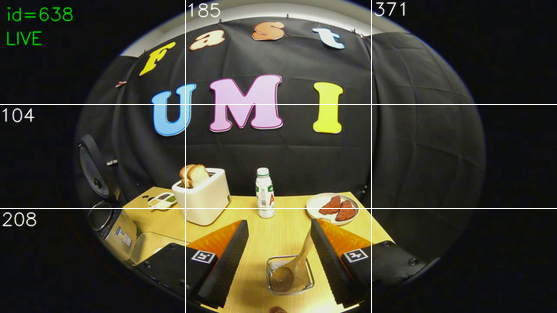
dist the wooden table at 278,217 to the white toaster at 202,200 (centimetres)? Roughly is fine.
28 cm
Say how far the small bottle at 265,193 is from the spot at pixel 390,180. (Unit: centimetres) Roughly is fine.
78 cm
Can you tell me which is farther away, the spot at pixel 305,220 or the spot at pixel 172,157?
the spot at pixel 172,157
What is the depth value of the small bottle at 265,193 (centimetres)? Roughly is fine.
45 cm
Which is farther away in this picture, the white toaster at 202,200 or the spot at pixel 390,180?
the spot at pixel 390,180
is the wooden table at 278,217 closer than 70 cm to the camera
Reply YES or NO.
YES
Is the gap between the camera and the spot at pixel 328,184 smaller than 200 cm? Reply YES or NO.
YES
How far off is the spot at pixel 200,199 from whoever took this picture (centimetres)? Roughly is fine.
38 cm
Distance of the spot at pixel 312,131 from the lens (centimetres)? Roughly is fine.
68 cm
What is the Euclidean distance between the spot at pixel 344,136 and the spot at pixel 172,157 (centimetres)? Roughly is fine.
99 cm
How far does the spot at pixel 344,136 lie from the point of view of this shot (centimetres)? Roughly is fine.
71 cm
